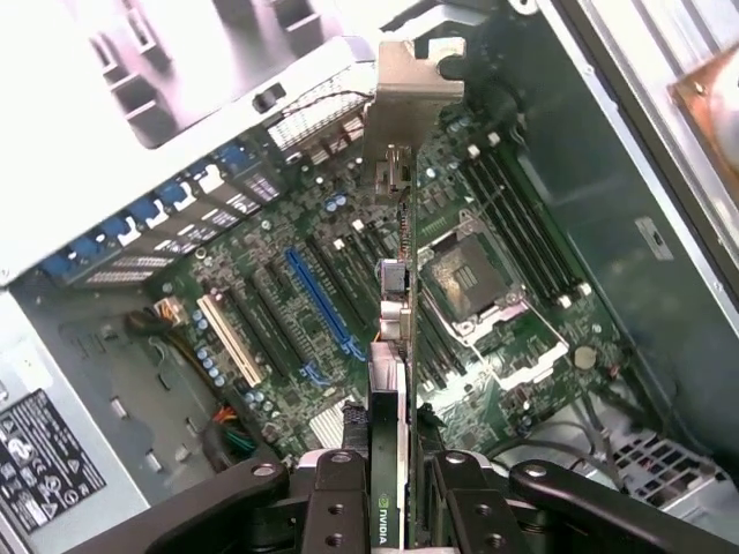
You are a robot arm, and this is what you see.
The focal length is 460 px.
(1) From where the camera sits, does the processor socket at (473, 283) lie nearer than pixel (147, 425)? Write 1 for yes and 0 for no.
Solution: 0
(2) what is distance of pixel (314, 212) to the camera
Solution: 15.3 inches
(3) Please tell me the depth of pixel (583, 440) as seen from the camera.
Solution: 16.0 inches
